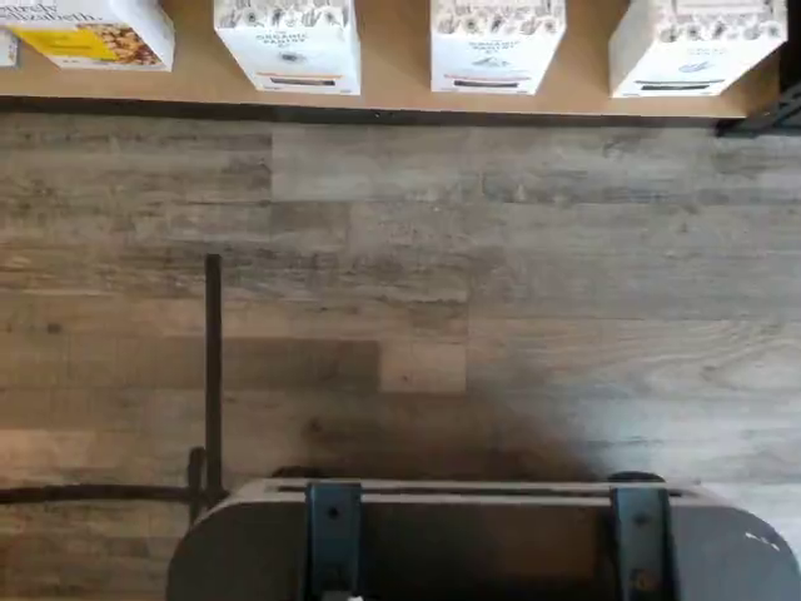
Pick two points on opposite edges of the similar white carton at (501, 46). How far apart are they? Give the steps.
Real size ~ 11.8 cm
Endpoints: (432, 46), (557, 46)
Size in the image = 557 - 432 = 125 px
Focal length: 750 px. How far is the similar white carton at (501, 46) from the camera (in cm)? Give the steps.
Depth = focal length * real size / size in the image = 750 * 11.8 / 125 = 70.8 cm
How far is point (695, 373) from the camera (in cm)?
92.7
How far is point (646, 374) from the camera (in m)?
0.93
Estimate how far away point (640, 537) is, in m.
0.58
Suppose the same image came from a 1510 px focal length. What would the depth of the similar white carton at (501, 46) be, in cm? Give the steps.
Depth = focal length * real size / size in the image = 1510 * 11.8 / 125 = 142.5 cm
